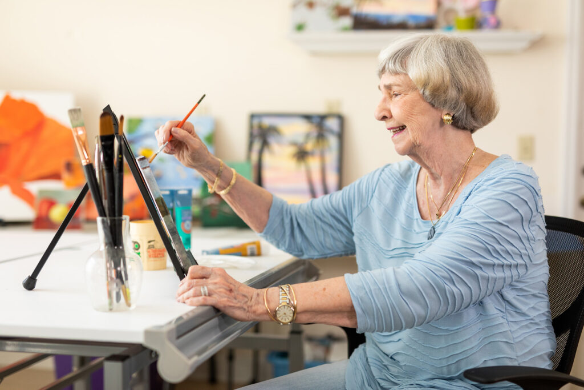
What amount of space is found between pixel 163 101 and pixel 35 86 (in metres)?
0.68

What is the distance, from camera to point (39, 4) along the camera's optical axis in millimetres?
2736

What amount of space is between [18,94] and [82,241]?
105cm

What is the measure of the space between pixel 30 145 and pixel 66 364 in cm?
98

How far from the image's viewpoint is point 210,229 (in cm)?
237

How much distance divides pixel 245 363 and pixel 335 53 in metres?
1.49

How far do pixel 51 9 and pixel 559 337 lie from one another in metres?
2.61

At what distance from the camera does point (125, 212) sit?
7.78 feet

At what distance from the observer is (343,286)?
0.97 meters

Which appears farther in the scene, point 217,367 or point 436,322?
point 217,367

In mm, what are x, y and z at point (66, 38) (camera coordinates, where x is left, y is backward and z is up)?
(1093, -2727, 757)

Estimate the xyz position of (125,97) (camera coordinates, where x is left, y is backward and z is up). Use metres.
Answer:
(0.79, -2.68, 0.46)

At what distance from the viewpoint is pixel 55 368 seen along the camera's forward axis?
2.44 metres

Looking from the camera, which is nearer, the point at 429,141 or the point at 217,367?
the point at 429,141

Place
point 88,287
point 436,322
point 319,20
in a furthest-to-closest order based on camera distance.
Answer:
point 319,20 → point 436,322 → point 88,287

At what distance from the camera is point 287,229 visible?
1.46m

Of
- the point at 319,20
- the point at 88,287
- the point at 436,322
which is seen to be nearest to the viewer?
the point at 88,287

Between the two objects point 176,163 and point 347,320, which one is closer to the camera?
point 347,320

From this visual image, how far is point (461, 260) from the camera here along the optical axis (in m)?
0.98

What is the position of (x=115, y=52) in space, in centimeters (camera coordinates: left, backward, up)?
(84, -268, 68)

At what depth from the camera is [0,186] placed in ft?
8.25

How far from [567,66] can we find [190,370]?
216 cm

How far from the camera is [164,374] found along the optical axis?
31.7 inches
